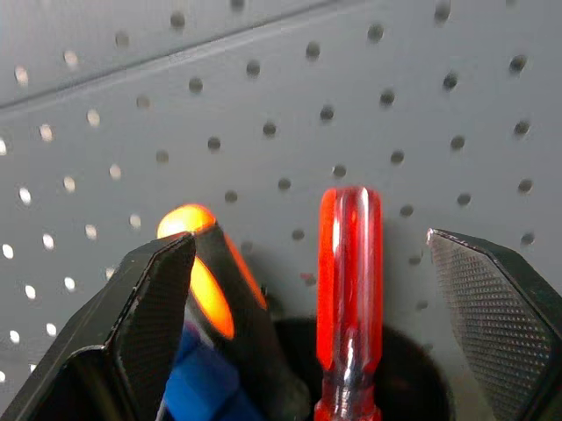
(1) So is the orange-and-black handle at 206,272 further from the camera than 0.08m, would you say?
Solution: Yes.
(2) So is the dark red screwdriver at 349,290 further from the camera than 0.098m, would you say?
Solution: Yes.
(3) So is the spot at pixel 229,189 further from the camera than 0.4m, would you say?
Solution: No.
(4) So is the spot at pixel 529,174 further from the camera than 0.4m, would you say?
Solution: No.
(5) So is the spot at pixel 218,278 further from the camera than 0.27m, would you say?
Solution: No.
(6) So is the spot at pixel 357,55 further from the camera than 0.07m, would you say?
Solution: Yes.
